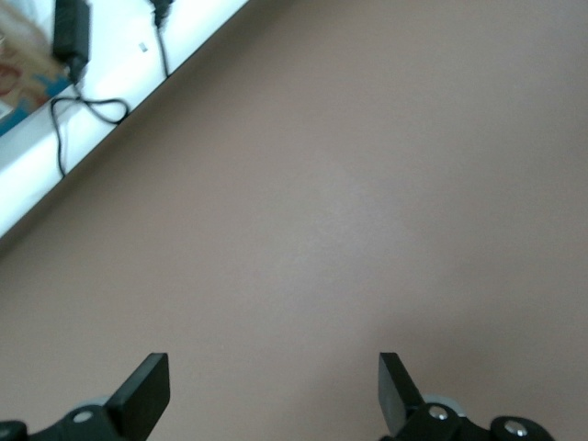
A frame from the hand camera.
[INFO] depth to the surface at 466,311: 39.8 cm
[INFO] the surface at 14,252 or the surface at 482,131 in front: The surface at 482,131
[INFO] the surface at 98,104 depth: 49.2 cm
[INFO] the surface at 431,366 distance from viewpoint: 39.6 cm
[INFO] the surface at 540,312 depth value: 38.3 cm
